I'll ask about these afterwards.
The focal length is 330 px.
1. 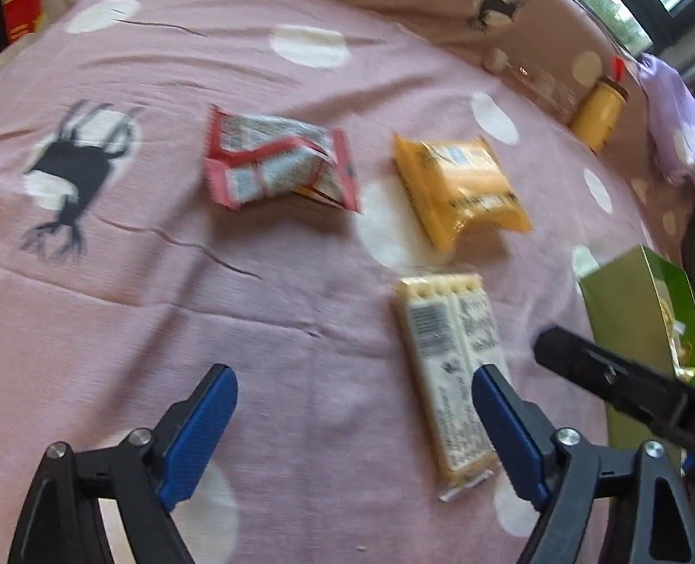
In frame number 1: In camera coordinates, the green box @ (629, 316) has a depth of 189 millimeters.
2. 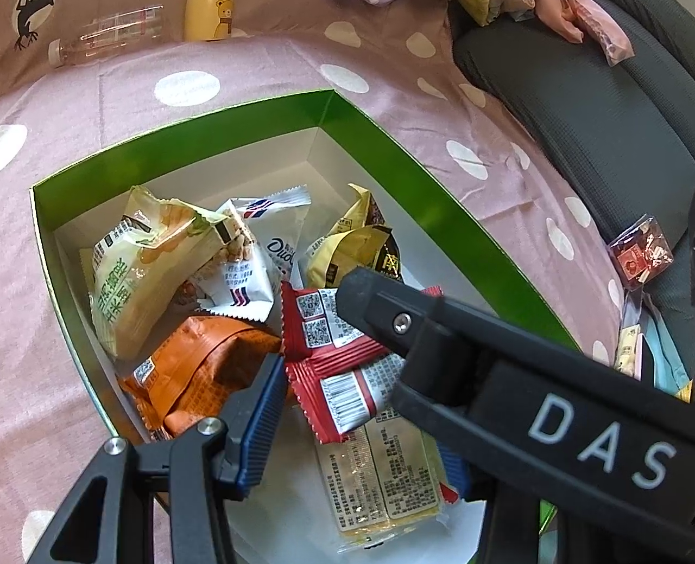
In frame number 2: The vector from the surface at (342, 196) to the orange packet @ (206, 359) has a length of 174 millimeters.
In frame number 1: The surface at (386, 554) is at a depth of 112 millimeters.
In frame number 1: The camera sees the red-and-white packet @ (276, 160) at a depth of 151 millimeters.
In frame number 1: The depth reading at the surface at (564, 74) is 367 millimeters.
